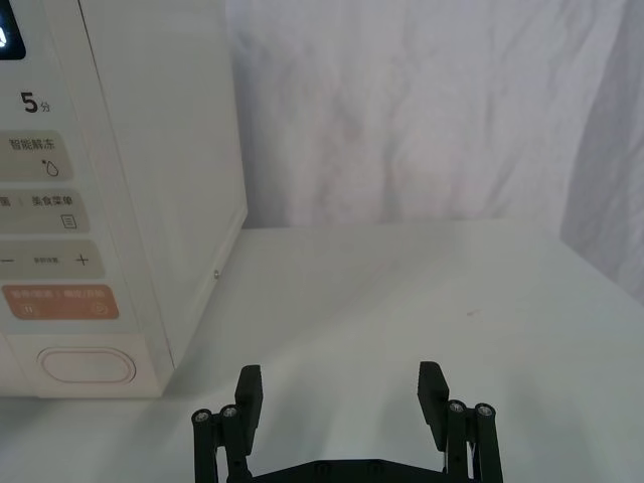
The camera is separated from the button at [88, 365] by 239 mm.
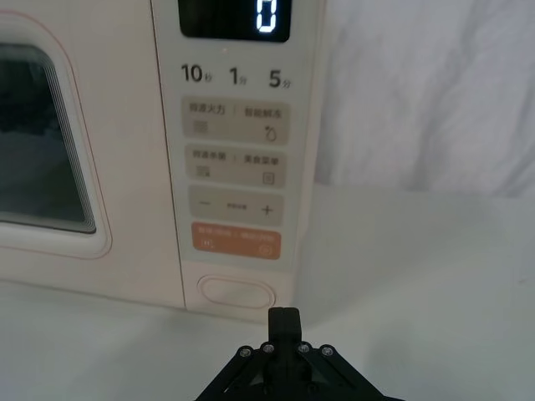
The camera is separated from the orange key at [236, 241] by 222 mm.
